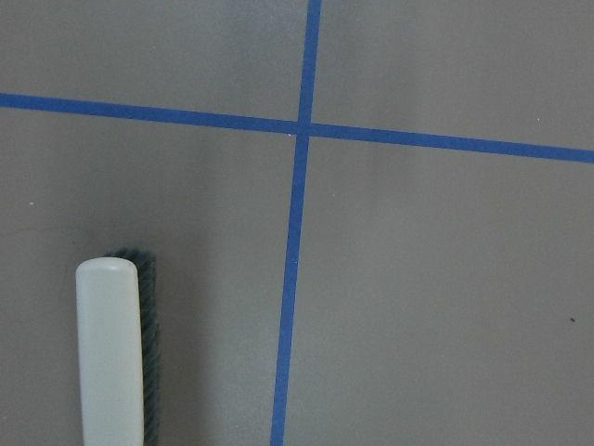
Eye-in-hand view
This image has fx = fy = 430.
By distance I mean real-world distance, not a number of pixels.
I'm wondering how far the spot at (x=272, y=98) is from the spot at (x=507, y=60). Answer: 18.6 centimetres
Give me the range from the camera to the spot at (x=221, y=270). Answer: 32.7 centimetres
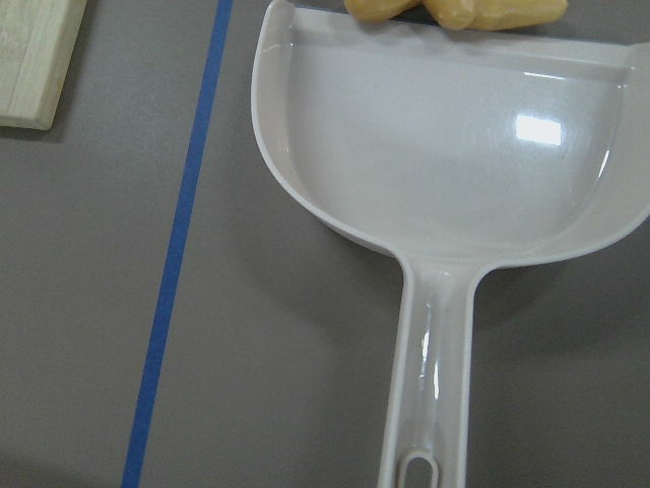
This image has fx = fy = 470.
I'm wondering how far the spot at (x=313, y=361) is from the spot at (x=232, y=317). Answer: 5.4 centimetres
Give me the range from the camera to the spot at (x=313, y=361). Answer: 26.8 centimetres
